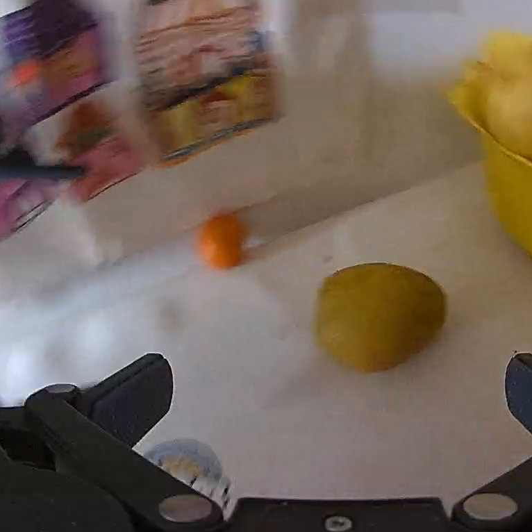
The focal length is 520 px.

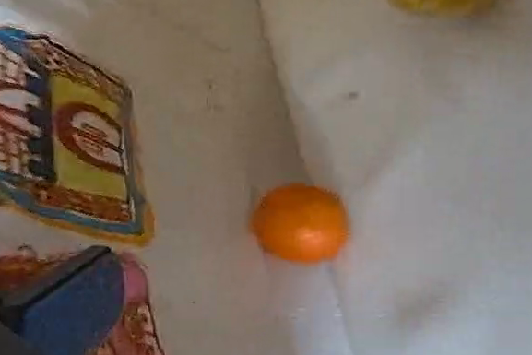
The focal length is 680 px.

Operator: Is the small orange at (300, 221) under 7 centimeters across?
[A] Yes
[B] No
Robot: [A]
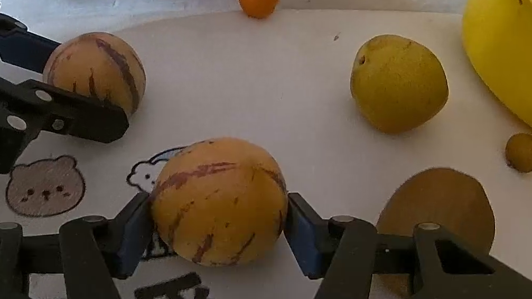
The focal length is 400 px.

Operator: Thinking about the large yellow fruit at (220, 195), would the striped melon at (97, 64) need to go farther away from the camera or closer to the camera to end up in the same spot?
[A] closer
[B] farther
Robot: [A]
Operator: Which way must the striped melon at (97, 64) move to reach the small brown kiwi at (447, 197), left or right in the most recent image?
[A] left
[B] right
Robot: [B]
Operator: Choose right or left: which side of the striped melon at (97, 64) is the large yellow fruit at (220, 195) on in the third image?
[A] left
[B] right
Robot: [B]
